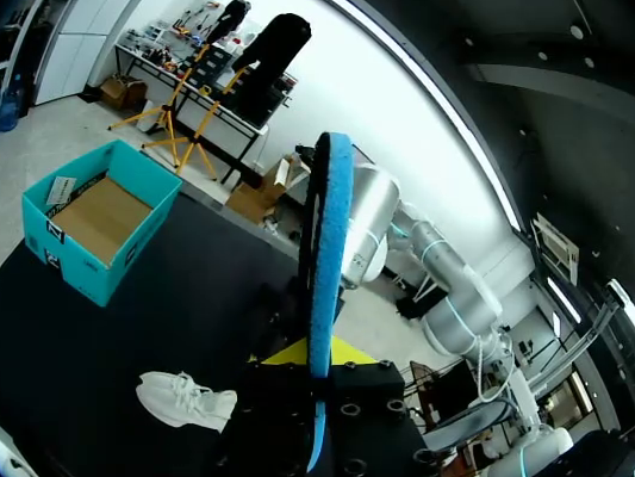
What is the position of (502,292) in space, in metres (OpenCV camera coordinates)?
(3.939, 1.152, 4.235)

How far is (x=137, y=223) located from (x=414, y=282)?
15.291ft

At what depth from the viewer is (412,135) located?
297.0 centimetres

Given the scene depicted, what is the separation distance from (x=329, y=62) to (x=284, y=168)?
4.672 ft

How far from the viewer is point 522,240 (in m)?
3.636

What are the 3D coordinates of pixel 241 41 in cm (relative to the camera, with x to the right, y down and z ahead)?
(-91.3, -232.5, 219.4)

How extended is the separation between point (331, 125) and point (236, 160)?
1298 mm

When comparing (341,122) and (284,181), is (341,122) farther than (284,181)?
Yes

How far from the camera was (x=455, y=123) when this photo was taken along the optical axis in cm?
266.0

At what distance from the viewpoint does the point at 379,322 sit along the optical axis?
2967 millimetres

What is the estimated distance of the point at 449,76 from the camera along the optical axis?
219.2cm

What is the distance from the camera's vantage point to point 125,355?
365mm

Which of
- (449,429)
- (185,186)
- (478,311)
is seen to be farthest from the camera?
(185,186)

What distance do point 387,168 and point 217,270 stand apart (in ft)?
9.762

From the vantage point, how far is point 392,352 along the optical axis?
266.2 cm

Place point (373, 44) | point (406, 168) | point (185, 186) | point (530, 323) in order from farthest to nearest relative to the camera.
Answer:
point (530, 323) → point (406, 168) → point (373, 44) → point (185, 186)

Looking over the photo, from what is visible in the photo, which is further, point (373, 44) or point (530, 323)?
point (530, 323)

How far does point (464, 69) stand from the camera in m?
2.091

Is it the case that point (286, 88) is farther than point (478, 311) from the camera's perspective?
Yes

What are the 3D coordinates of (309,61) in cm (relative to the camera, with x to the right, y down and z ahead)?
(-10.9, -206.7, 241.6)

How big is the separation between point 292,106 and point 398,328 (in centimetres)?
320.0

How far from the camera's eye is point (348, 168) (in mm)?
69

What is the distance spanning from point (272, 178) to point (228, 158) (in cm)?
86.1
